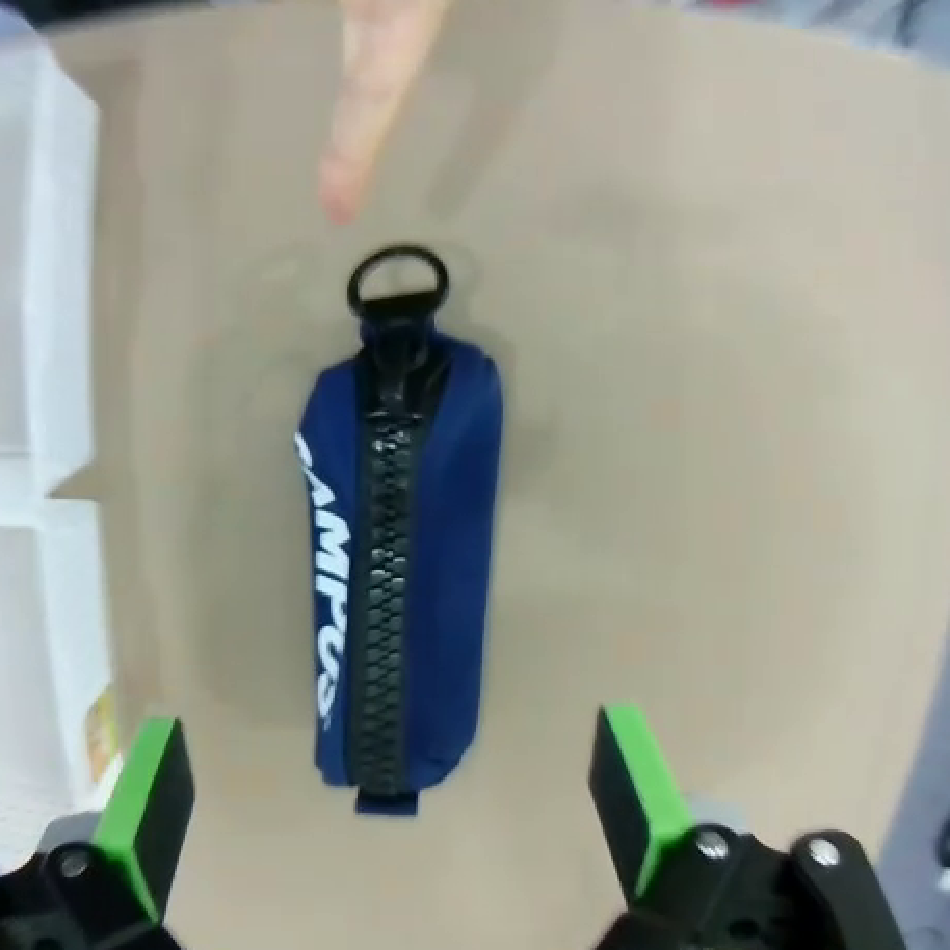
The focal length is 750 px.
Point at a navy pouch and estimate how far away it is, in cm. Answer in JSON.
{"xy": [402, 420], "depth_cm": 26.8}
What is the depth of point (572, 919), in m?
0.420
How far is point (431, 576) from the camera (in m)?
0.292
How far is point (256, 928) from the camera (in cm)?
43.9
